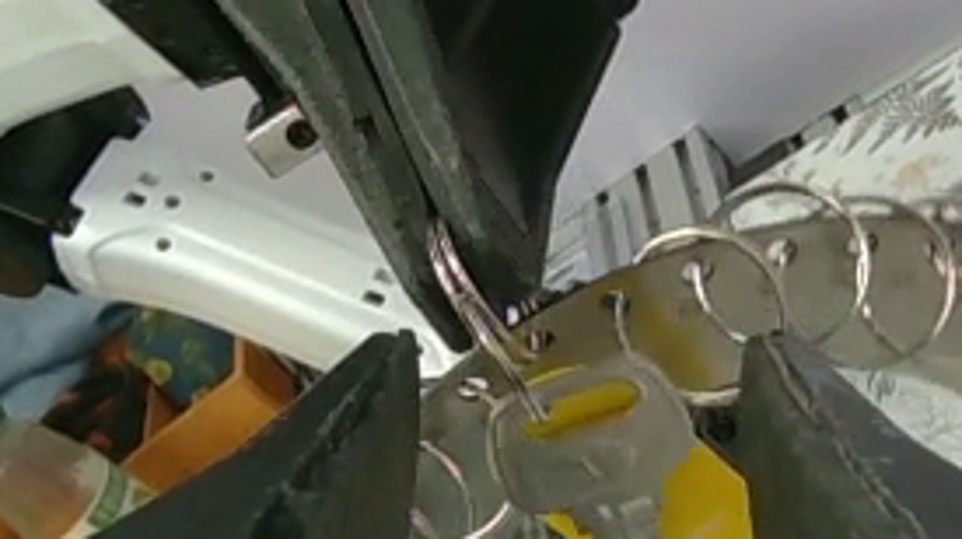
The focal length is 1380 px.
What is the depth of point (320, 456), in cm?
10.5
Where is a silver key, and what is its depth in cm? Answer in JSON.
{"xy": [589, 463], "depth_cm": 17.1}
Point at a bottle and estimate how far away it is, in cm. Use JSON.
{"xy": [36, 481], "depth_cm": 80.3}
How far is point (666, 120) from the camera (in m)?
0.855
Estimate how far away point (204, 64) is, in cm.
37.1
